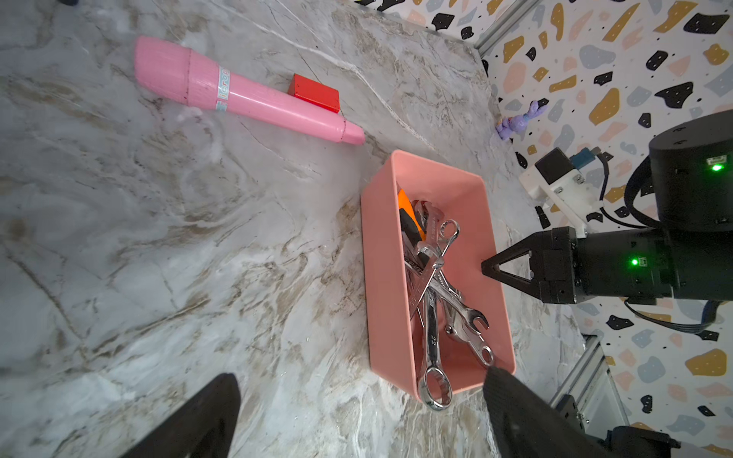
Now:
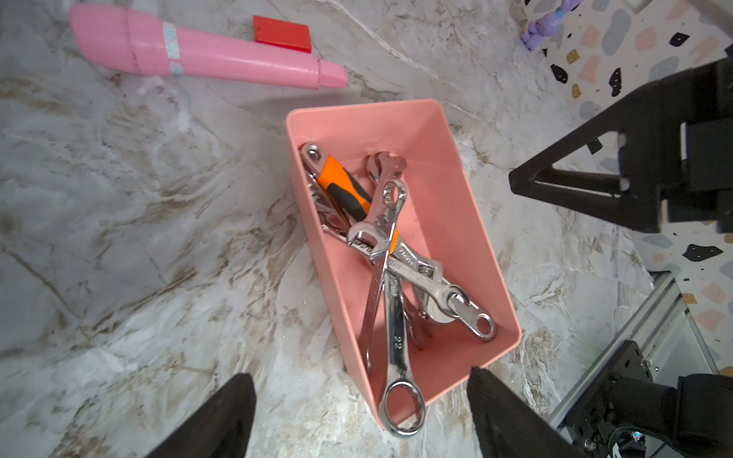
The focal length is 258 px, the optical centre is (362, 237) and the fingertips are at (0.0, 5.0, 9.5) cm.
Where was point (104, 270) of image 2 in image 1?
[116, 289]
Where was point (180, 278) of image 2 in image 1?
[192, 304]
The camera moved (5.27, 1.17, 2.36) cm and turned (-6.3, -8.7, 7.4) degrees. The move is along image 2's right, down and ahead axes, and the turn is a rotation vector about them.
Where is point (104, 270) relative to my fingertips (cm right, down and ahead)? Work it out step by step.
Same point in image 1: (116, 289)
Lens distortion: small
Without the rotation = (116, 289) rotated by (6.3, 8.7, -7.4) degrees = (191, 280)
Shift in x = 191 - 104 = 87 px
Pixels from centre = 191 - 362 = -171 px
Depth = (focal length * move right - pixels from centre * move ahead) / shift = (258 * 5.27 - (-171) * 2.36) / 87 = (1359.66 - (-403.56)) / 87 = 1763.22 / 87 = 20.3 cm
Right of the camera ~ -20.4 cm
Down from the camera ~ 2.4 cm
From the fingertips = (right, down, depth) - fingertips = (-20.4, 2.4, 20.3) - (0.0, 5.0, 9.5) = (-20.4, -2.6, 10.8) cm
Between the fingers? no
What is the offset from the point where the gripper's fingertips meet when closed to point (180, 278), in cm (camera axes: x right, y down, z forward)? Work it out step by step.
Same point in image 1: (192, 304)
Lens distortion: small
Without the rotation = (192, 304) rotated by (6.3, 8.7, -7.4) degrees = (254, 287)
Shift in x = 254 - 180 = 74 px
Pixels from centre = 254 - 362 = -108 px
Depth = (focal length * move right - pixels from centre * move ahead) / shift = (258 * 5.27 - (-108) * 2.36) / 74 = (1359.66 - (-254.88)) / 74 = 1614.54 / 74 = 21.8 cm
Right of the camera ~ -15.4 cm
Down from the camera ~ 3.2 cm
From the fingertips = (right, down, depth) - fingertips = (-15.4, 3.2, 21.8) - (0.0, 5.0, 9.5) = (-15.4, -1.8, 12.3) cm
Between the fingers? no
